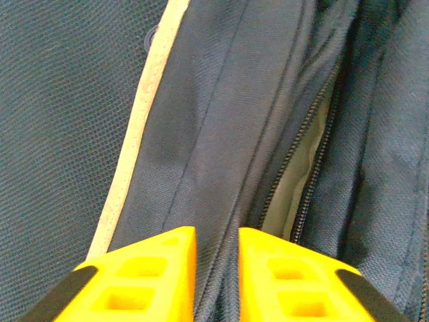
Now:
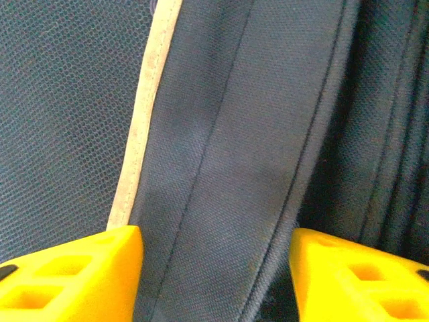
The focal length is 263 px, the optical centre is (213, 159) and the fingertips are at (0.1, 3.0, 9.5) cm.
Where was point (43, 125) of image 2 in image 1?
[39, 135]
